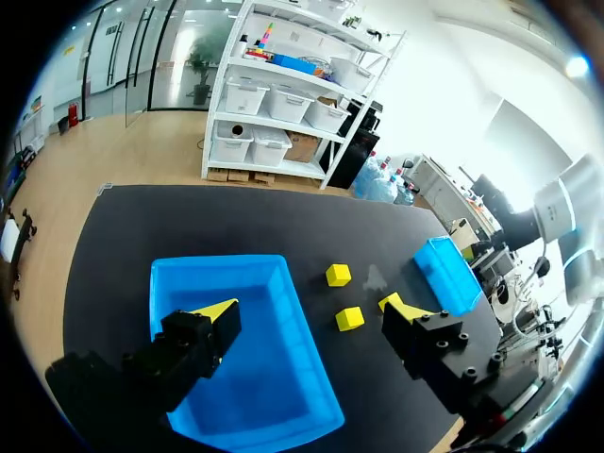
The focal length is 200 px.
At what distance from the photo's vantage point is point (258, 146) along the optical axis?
1.36m

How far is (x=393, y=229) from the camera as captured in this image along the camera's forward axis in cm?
55.3

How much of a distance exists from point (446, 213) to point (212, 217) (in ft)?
11.20

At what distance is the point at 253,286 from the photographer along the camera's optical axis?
27.4 cm

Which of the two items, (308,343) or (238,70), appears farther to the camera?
(238,70)

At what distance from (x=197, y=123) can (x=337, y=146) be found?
5.859 ft

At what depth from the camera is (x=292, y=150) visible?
1630 millimetres

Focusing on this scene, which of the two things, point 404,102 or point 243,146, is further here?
point 404,102

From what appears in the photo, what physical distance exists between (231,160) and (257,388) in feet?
4.93

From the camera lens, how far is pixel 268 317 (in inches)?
10.09

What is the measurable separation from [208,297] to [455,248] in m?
0.66

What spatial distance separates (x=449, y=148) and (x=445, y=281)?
358.0 cm

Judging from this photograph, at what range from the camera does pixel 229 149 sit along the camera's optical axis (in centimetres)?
130.1

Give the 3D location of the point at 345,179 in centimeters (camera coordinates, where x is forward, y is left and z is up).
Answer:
(194.7, -35.0, 51.4)

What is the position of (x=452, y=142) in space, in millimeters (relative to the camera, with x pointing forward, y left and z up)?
(2650, -2538, 1576)

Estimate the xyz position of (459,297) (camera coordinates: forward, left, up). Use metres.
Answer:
(0.366, -0.361, -0.164)

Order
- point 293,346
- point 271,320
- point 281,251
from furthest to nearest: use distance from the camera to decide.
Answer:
1. point 281,251
2. point 271,320
3. point 293,346

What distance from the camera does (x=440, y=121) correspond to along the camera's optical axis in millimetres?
2309

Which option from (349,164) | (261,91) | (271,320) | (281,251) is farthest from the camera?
(349,164)

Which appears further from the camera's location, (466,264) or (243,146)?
(243,146)

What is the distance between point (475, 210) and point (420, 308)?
89.80 inches

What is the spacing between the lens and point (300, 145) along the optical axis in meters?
1.62

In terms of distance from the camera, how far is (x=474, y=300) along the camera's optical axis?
375 millimetres
